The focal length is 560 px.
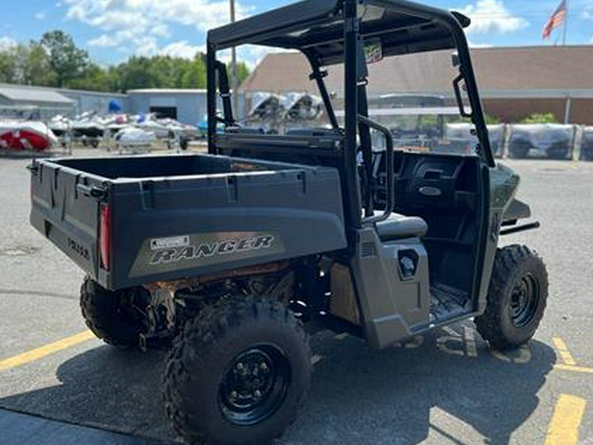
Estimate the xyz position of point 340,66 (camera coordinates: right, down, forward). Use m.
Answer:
(0.34, -1.21, 4.34)

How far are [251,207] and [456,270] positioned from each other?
2.01 m

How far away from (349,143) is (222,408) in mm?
1568

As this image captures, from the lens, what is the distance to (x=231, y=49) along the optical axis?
4213mm

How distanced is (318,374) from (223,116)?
213cm

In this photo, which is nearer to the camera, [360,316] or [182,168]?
[360,316]

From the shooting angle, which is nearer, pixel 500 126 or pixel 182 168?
pixel 182 168

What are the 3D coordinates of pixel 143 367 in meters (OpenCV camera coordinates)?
(-1.08, 1.02, 3.93)

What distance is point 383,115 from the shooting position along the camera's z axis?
4.51 meters

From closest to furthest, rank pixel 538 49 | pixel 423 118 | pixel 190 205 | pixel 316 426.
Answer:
1. pixel 190 205
2. pixel 316 426
3. pixel 423 118
4. pixel 538 49

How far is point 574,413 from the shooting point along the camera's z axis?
345 centimetres

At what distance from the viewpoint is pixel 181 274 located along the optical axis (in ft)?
8.70

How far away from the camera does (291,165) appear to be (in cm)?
332

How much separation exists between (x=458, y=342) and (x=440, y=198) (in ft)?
3.94

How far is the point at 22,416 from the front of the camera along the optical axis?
10.8ft

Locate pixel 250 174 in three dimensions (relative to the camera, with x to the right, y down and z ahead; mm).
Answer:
(-232, -241, 2822)

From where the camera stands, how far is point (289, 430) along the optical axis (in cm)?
322

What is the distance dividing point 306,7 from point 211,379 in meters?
2.09

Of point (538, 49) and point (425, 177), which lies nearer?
point (425, 177)

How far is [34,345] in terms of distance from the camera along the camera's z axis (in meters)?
4.27

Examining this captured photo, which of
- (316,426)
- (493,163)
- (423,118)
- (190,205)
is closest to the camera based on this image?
(190,205)

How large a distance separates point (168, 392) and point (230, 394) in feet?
1.14

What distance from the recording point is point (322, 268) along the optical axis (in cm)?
352
